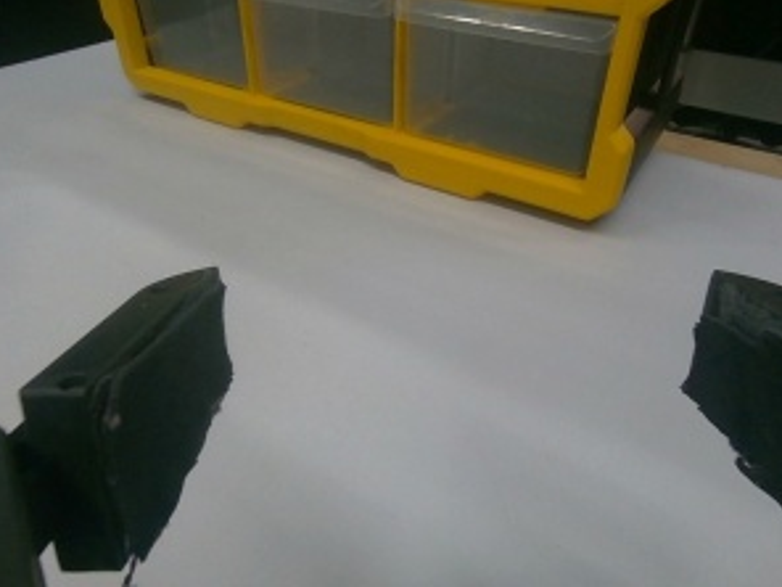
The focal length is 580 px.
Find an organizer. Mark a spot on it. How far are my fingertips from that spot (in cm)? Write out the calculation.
Where the fingertips would meet: at (446, 302), depth ~ 11.2 cm
Organizer: at (476, 64), depth ~ 30.3 cm
Ahead = object depth - fingertip depth = 30.3 - 11.2 = 19.1 cm
Right of the fingertips ~ 3.1 cm
Down from the fingertips ~ -11.5 cm
Total distance = sqrt(ahead**2 + right**2 + down**2) = sqrt(19.1**2 + 3.1**2 + (-11.5)**2) = 22.5 cm
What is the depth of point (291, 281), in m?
0.268
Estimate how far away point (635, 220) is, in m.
0.319
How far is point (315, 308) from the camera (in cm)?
25.3
